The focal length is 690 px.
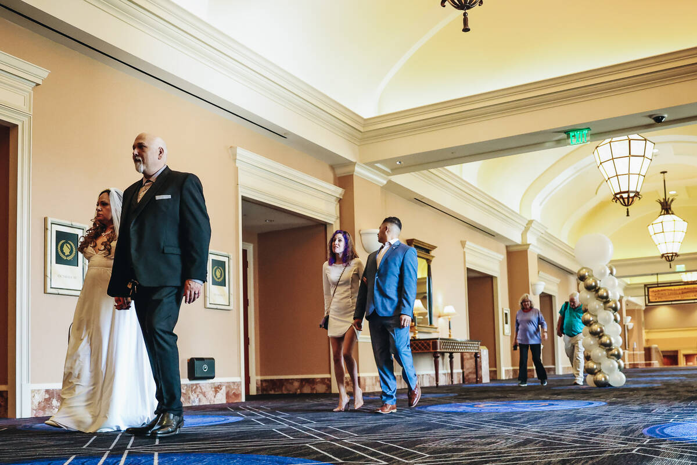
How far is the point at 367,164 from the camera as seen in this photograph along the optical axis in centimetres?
950

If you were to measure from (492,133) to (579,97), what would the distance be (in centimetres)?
110

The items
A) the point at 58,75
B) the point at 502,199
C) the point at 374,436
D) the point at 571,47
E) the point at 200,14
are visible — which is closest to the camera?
the point at 374,436

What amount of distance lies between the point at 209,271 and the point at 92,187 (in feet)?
5.30

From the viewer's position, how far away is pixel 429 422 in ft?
13.1

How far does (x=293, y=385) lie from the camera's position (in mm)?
9477

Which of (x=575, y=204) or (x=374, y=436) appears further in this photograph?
(x=575, y=204)

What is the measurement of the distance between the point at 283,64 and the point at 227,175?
1.64 meters

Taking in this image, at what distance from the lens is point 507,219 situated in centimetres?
1435

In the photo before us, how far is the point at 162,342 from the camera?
3182 millimetres

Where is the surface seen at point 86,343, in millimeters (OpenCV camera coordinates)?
(-1503, 637, 3936)

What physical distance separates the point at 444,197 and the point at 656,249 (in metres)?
12.7

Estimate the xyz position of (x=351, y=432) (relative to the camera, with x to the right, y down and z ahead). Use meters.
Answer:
(0.02, 1.02, 3.49)

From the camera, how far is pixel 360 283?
5.09m

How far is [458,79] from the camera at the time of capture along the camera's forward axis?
942 cm

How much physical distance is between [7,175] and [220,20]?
9.87ft

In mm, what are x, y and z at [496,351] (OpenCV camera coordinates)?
(3086, 2491, 14336)

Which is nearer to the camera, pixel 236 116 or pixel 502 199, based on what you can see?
pixel 236 116

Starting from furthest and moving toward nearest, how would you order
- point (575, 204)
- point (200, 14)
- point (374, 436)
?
point (575, 204) → point (200, 14) → point (374, 436)

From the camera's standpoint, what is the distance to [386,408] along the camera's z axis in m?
4.74

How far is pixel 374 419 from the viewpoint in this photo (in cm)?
428

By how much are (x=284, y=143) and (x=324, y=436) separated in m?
5.50

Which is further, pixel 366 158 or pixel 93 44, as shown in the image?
pixel 366 158
